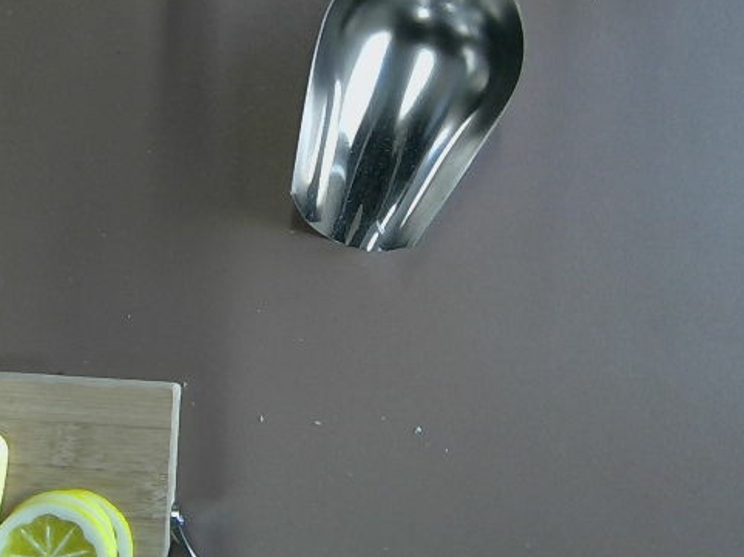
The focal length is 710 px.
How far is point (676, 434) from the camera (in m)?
0.368
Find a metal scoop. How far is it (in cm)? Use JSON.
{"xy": [419, 54], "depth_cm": 34.9}
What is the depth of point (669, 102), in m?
0.375
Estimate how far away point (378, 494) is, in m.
0.368
